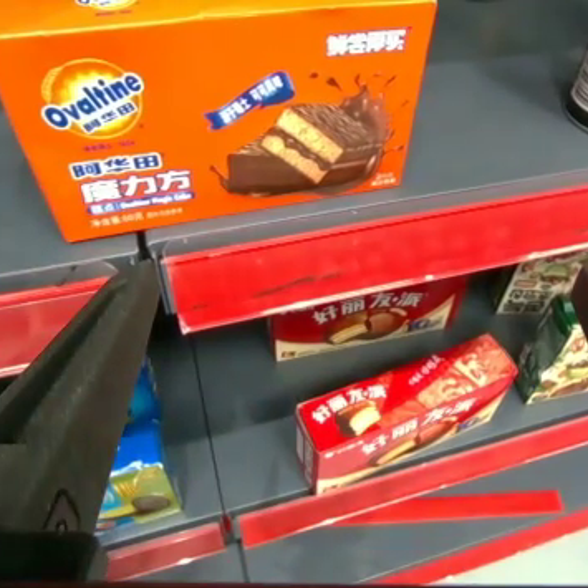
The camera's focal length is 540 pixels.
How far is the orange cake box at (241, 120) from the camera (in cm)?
24.1
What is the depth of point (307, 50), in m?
0.231
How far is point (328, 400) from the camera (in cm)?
57.0
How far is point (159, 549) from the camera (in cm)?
58.9
